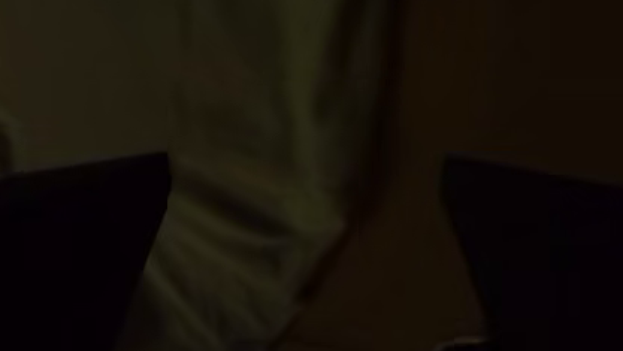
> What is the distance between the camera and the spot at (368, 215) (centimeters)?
Looks like 22.1 centimeters.
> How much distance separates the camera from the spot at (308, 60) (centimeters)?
Looks like 18.5 centimeters.
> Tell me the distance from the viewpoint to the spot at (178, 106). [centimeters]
I'd estimate 21.1 centimeters.
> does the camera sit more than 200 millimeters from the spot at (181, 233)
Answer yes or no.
Yes
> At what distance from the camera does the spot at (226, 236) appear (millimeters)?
242 millimeters from the camera.
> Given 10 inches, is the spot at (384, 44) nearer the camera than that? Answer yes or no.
Yes
